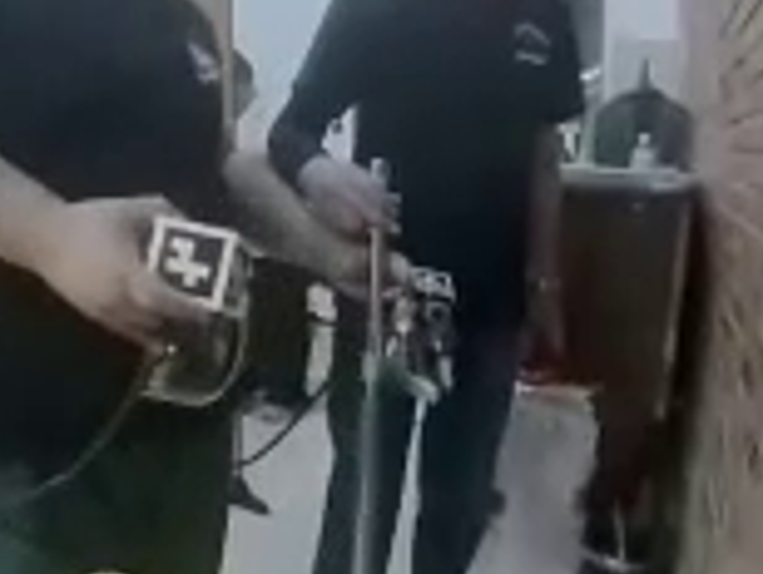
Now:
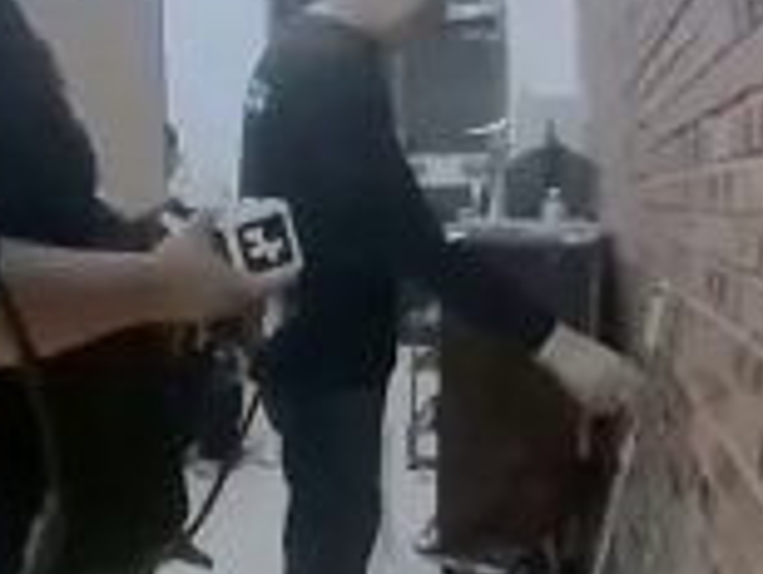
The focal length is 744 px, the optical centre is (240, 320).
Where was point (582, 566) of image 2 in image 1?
[651, 538]
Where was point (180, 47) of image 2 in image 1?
out of view
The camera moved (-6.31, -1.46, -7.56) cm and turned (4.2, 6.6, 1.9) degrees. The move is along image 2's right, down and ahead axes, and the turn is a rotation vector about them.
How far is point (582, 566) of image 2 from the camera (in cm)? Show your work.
In image 1: (651, 538)
Lens distortion: too large to triangulate
Depth: about 181.6 cm
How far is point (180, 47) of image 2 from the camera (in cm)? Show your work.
In image 1: out of view, so can't triangulate
Depth: about 555.3 cm
